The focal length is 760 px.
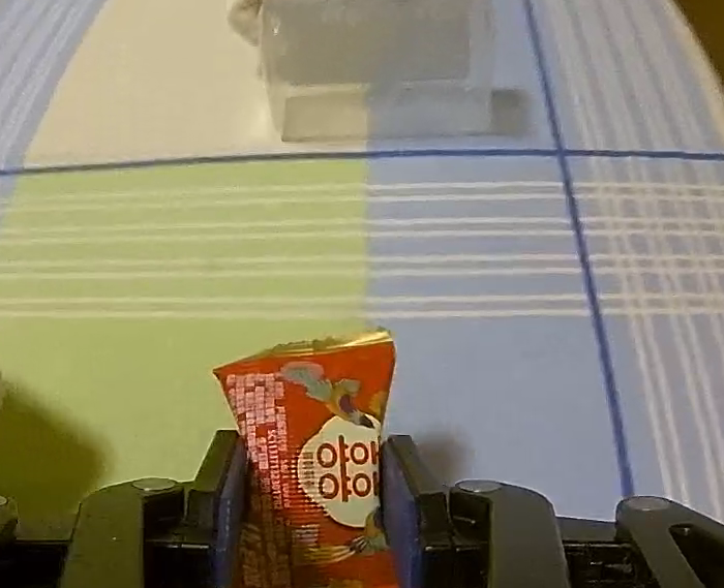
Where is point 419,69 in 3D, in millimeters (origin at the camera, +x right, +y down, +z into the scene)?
(23, -87, 291)

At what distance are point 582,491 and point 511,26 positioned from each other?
0.23m

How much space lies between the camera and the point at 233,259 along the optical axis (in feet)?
0.87

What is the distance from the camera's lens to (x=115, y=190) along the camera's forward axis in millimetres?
287

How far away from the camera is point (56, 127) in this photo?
0.31 m

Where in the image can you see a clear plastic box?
[378, 60]

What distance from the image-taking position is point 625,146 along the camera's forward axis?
29.2 cm

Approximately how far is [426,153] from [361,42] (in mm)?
49

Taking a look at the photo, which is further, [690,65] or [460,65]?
[690,65]

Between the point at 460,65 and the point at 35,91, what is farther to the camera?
the point at 35,91

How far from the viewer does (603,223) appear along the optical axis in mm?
267

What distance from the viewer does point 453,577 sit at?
9.7 cm

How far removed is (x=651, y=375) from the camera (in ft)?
0.75

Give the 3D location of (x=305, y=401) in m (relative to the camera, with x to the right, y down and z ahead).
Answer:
(-0.010, 0.020, 0.139)

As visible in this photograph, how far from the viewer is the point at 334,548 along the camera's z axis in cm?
13.0

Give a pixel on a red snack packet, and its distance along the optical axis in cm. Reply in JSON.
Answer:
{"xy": [315, 473], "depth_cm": 13.4}

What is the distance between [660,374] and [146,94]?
0.24m

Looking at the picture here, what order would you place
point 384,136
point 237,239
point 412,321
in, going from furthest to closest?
point 384,136, point 237,239, point 412,321

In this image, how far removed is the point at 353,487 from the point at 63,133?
0.24m
